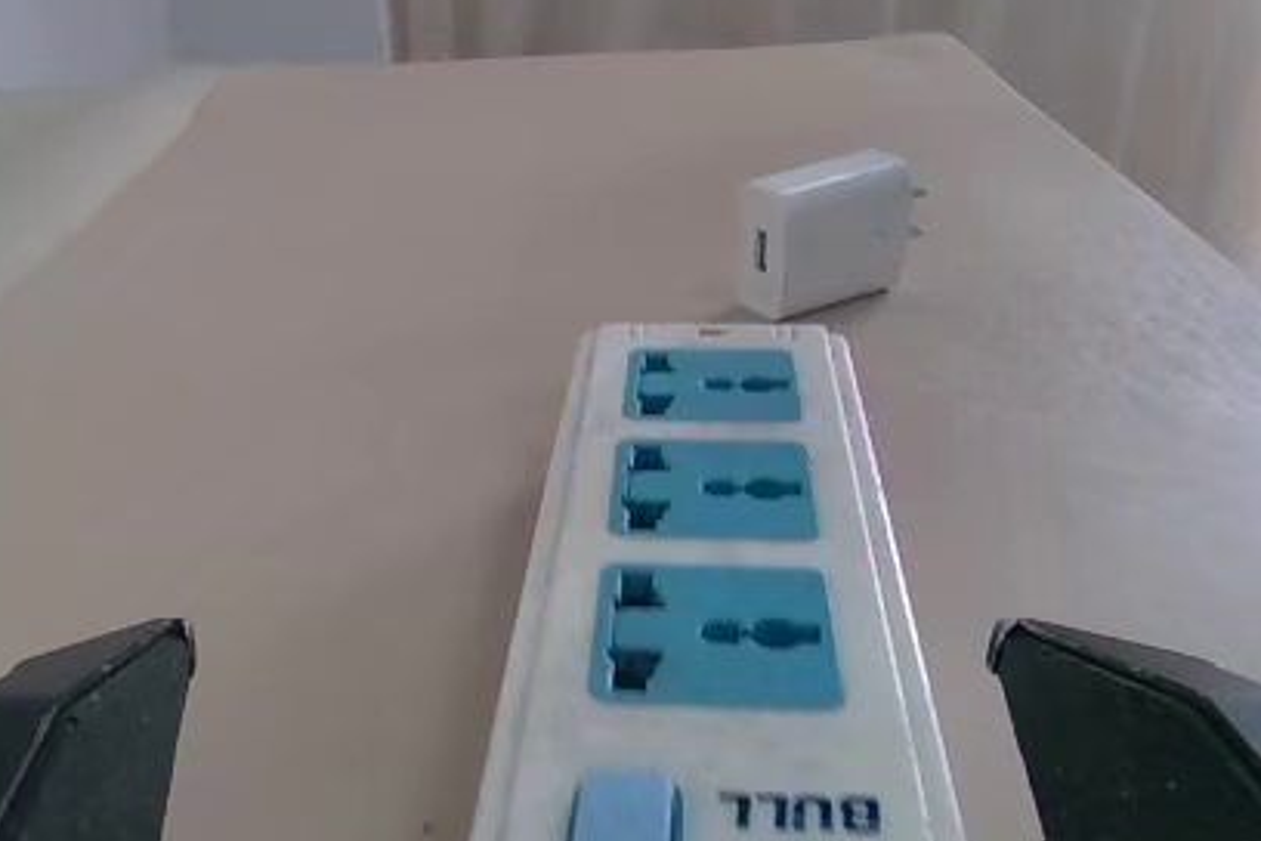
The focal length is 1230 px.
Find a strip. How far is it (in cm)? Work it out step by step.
Position in the image: (740, 721)
Endpoints: (480, 793), (937, 732)
Apparent size = √((937 − 480)² + (793 − 732)²) = 461 px
Actual size ≈ 5.4 cm
Distance = focal length × actual size ÷ apparent size = 1230 × 5.4 ÷ 461 = 14.4 cm
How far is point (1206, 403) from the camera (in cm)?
29.2
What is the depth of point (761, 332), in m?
0.241
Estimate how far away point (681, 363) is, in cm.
23.2
